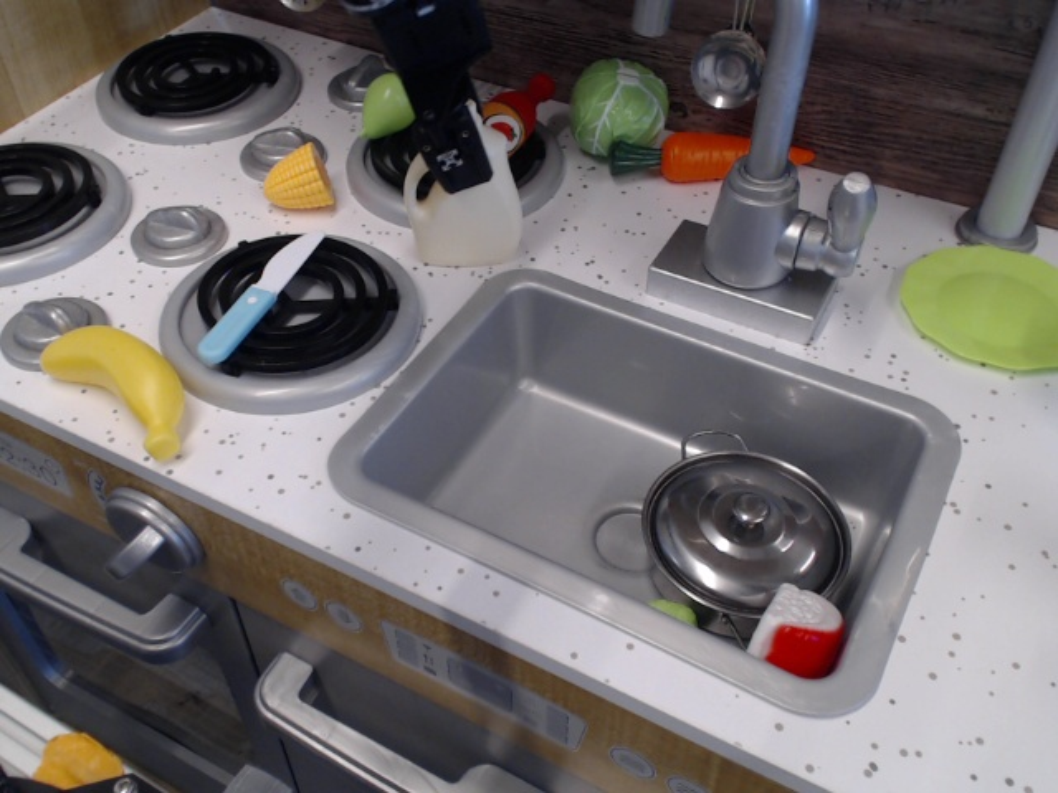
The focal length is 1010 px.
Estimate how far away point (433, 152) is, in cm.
48.5
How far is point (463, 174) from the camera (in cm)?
51.2
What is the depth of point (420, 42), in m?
0.461
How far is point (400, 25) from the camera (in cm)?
45.2
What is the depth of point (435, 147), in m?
0.473
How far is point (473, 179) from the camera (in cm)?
51.6
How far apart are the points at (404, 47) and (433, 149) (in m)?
0.048
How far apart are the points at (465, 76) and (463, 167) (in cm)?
5.8
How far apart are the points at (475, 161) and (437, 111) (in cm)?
5.2
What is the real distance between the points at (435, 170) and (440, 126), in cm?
3.7
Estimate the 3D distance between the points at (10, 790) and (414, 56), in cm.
34.2
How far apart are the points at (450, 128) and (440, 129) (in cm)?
1.1
